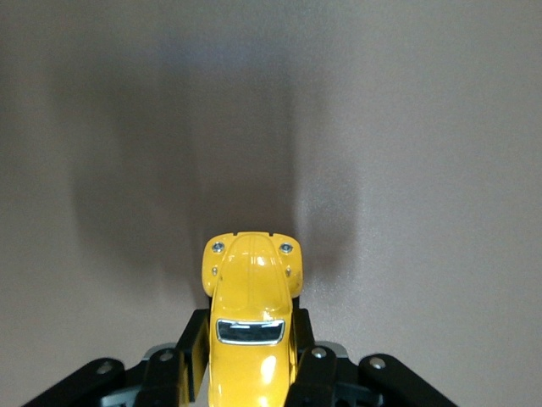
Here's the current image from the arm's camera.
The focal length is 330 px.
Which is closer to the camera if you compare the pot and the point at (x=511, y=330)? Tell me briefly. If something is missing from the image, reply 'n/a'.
n/a
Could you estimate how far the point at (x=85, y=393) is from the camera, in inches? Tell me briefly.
3.7 inches or so.
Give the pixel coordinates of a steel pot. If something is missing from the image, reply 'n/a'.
n/a
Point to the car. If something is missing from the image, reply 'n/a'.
(x=251, y=292)
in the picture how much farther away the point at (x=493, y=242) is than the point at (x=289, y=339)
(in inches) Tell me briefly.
The point at (x=493, y=242) sits 1.0 inches further back.
